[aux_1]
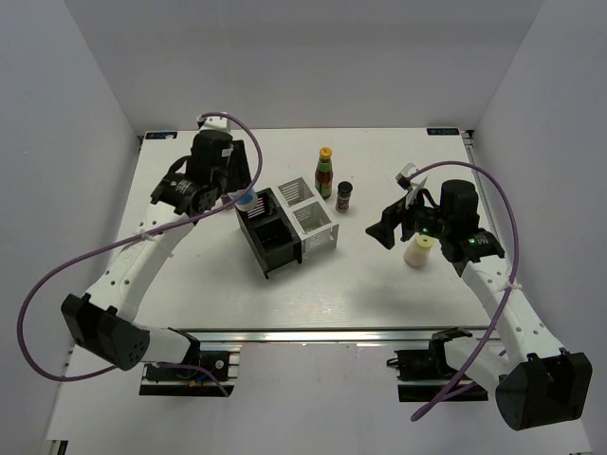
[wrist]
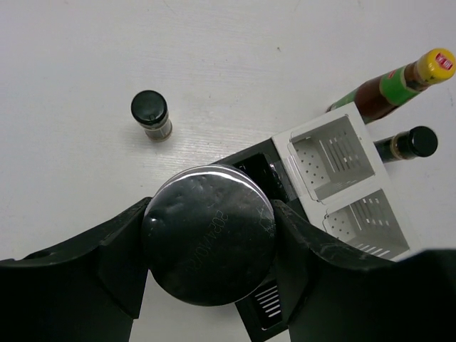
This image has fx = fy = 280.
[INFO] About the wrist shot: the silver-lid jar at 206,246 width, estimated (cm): 5.6
